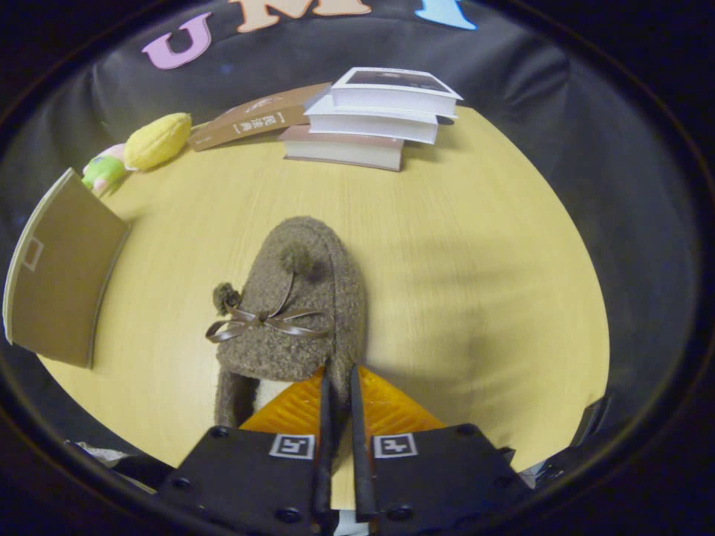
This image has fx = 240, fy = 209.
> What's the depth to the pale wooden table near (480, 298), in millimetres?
214 millimetres.
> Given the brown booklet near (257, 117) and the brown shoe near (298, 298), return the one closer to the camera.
The brown shoe.
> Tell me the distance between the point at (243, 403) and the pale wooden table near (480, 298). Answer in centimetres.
22.9 centimetres.
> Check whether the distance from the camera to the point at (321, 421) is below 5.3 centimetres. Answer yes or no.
No.
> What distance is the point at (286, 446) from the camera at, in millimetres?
59 millimetres.
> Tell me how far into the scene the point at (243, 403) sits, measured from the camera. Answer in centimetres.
13.4 centimetres.
